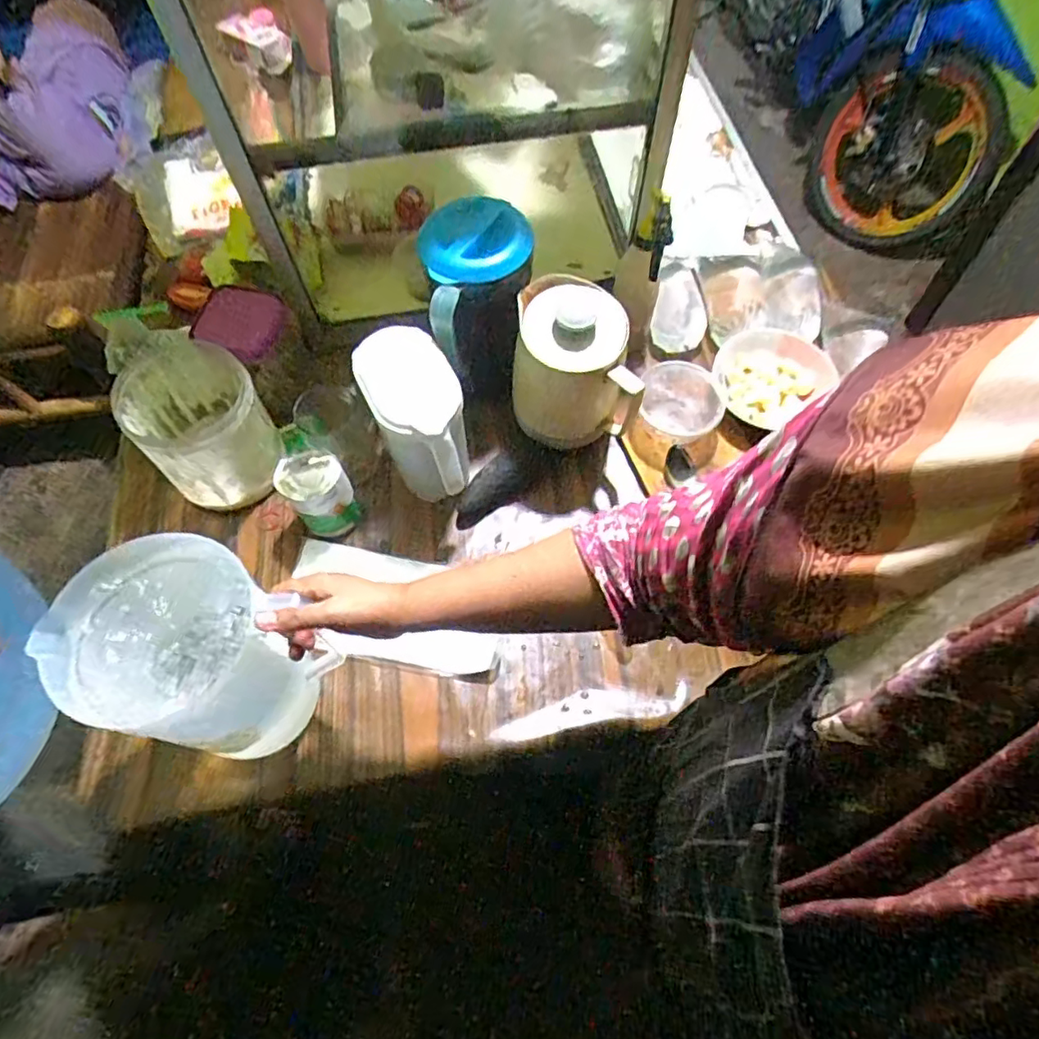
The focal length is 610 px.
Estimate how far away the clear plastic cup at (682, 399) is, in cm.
83.4
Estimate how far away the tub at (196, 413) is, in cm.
77.5
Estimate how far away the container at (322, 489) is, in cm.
78.1
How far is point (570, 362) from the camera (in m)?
0.71
